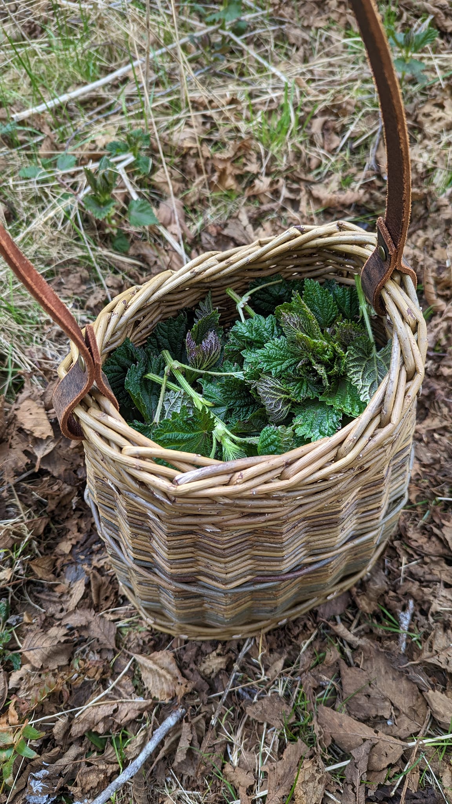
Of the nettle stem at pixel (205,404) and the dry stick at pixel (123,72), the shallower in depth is the nettle stem.
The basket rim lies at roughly 48 centimeters from the camera.
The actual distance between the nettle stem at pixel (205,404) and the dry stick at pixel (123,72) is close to 58 centimeters.
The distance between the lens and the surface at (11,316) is 79 centimeters.
